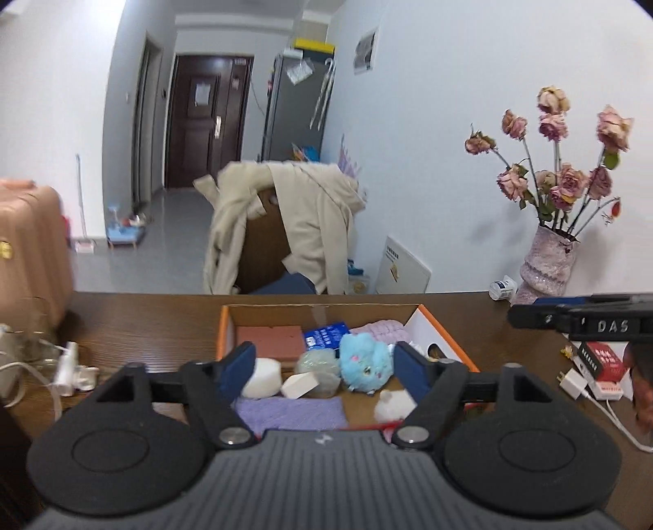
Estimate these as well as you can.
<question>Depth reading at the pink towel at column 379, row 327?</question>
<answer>47.8cm</answer>
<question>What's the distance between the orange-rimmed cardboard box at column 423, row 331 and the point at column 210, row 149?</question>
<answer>438.4cm</answer>
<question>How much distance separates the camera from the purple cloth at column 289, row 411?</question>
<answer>31.6cm</answer>
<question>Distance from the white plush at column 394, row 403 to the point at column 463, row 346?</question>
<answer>26.5cm</answer>
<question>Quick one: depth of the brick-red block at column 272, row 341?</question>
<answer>42.4cm</answer>
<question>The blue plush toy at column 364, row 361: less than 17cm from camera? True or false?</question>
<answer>false</answer>
